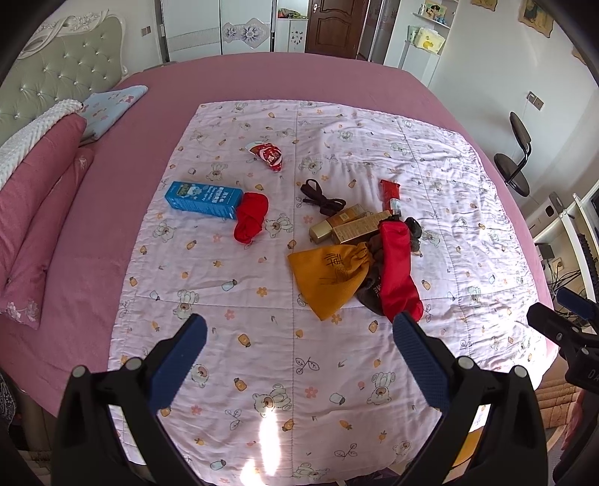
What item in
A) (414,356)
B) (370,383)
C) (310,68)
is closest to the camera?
(414,356)

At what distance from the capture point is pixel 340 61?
105.0 centimetres

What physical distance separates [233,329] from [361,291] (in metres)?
0.220

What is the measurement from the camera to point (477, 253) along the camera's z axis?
17.65 inches

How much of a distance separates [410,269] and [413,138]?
1.688 ft

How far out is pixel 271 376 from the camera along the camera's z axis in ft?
1.027

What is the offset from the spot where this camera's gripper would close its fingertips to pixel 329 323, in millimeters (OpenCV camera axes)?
(49, 84, 234)

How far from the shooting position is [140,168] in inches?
20.37

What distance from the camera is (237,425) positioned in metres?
0.266

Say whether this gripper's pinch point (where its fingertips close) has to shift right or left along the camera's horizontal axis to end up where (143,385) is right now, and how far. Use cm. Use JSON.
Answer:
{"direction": "left", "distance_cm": 5.6}

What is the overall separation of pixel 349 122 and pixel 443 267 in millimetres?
511

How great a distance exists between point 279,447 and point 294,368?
13.7 centimetres

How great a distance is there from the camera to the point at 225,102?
642mm

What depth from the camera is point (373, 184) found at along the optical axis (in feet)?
1.658

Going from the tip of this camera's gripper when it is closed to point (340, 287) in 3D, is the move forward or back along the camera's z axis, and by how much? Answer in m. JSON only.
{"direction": "forward", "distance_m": 0.234}

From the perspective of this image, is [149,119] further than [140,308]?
Yes

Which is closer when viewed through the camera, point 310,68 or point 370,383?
point 370,383

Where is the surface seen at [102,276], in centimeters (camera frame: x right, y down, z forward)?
(-43.9, 5.7, 37.0)

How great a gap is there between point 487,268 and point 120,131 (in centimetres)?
131.2

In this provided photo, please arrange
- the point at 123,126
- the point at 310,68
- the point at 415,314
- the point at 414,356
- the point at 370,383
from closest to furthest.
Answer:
the point at 414,356 → the point at 370,383 → the point at 415,314 → the point at 123,126 → the point at 310,68

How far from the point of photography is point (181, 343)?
0.085 metres

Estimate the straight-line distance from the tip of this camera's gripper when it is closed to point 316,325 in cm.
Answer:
24.8

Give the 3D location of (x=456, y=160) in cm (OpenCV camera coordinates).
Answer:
(53.8, -31.3, 61.2)

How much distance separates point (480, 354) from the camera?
33.4cm

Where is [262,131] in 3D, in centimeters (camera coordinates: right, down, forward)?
(-10.5, -34.2, 58.6)

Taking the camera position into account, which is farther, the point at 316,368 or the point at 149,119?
the point at 149,119

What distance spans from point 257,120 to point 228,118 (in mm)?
96
